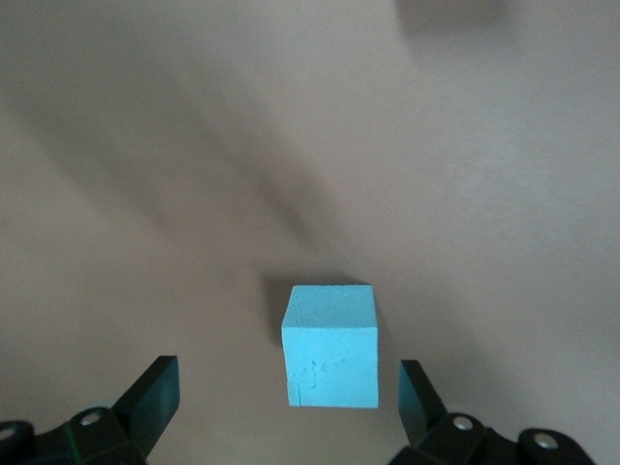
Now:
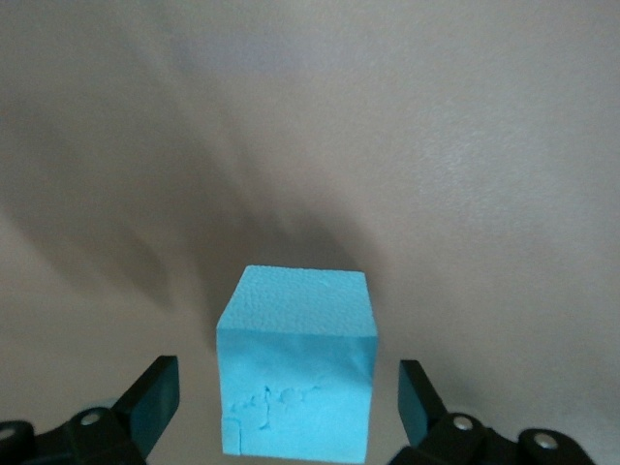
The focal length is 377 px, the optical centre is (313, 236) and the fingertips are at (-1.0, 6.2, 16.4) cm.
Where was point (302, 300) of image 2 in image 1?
[331, 307]
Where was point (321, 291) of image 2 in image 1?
[342, 300]
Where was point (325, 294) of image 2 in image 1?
[345, 302]
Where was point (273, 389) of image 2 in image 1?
[317, 362]
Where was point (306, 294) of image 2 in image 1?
[333, 303]
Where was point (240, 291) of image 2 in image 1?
[291, 303]
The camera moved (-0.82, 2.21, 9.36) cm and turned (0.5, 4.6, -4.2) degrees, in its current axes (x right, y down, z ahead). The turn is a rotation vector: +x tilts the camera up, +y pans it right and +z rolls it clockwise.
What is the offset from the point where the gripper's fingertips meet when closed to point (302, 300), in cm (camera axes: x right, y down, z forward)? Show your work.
In image 1: (331, 307)
Lens distortion: small
Without the rotation = (331, 307) rotated by (-0.5, -4.6, 4.2) degrees = (295, 310)
Shift in y = 310 - 300 = 10 px
Pixels from centre = 310 - 236 = 74 px
Depth = (focal length * move down - pixels from centre * move ahead) / shift = (377 * 2.21 - 74 * 9.36) / 10 = (833.17 - 692.64) / 10 = 140.53 / 10 = 14.1 cm
Right of the camera = (x - centre x) * depth / focal length = (302 - 313) * 14.1 / 377 = -0.4 cm
Down from the camera = (y - centre y) * depth / focal length = (300 - 236) * 14.1 / 377 = 2.4 cm
From the fingertips = (right, down, depth) - fingertips = (-0.4, 2.4, 14.1) - (-1.0, 6.2, 16.4) = (0.6, -3.8, -2.3) cm
Between the fingers? no
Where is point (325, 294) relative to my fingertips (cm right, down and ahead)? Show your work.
In image 1: (345, 302)
Lens distortion: small, but the point shifts too little to triangulate reliably
Estimated depth ~ 15.6 cm
Right of the camera = (x - centre x) * depth / focal length = (325 - 313) * 15.6 / 377 = 0.5 cm
Down from the camera = (y - centre y) * depth / focal length = (294 - 236) * 15.6 / 377 = 2.4 cm
From the fingertips = (right, down, depth) - fingertips = (0.5, 2.4, 15.6) - (-1.0, 6.2, 16.4) = (1.5, -3.8, -0.8) cm
Between the fingers? no
